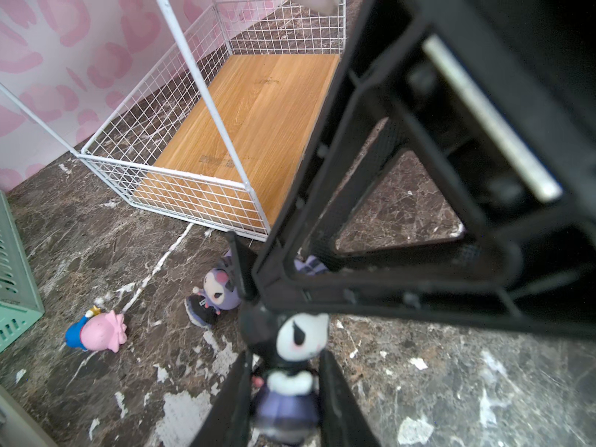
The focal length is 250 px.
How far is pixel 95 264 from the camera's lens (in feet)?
0.886

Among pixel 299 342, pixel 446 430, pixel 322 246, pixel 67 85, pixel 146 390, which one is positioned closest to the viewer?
pixel 299 342

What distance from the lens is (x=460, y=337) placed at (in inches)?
7.58

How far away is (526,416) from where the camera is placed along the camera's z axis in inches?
6.59

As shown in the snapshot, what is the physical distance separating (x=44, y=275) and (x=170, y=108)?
27.8cm

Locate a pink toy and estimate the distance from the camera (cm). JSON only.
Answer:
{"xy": [99, 332], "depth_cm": 20.7}

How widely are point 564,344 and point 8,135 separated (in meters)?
0.680

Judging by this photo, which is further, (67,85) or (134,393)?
(67,85)

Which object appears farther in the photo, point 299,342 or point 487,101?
point 299,342

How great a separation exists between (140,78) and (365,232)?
478 millimetres

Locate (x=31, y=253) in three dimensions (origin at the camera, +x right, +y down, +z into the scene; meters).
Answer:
(-0.330, 0.035, 0.292)

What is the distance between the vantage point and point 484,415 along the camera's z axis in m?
0.170

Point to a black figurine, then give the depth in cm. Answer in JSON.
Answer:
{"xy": [299, 336], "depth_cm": 7.5}

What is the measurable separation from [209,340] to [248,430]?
0.171 m

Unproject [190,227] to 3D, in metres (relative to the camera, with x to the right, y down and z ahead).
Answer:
(-0.121, 0.004, 0.277)

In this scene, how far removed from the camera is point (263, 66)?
1.289 ft

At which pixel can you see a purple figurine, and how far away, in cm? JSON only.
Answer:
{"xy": [216, 294], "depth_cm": 20.0}

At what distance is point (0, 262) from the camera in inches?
9.96

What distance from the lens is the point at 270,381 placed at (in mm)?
75

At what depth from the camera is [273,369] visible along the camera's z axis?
0.254ft
